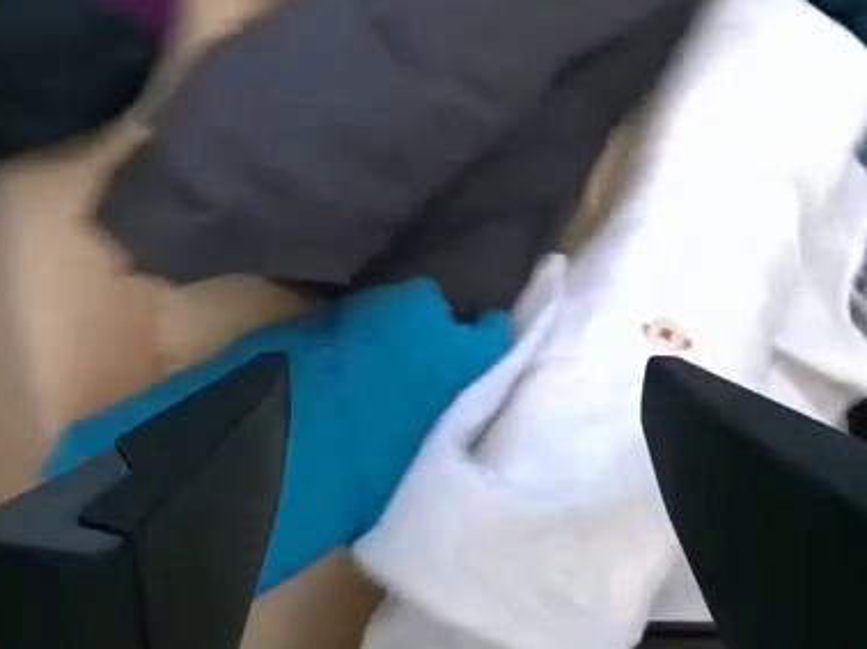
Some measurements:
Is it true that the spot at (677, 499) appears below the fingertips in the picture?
yes
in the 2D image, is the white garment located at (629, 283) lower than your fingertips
no
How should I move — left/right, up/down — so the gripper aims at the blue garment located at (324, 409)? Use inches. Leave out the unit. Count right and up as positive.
(-1.3, -2.5)
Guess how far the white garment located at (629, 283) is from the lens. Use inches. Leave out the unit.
10.1
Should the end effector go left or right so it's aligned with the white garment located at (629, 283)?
right
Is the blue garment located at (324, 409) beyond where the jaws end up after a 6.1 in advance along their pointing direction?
no
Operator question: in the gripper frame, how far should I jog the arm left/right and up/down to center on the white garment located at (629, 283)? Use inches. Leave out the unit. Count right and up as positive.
(2.7, -1.7)
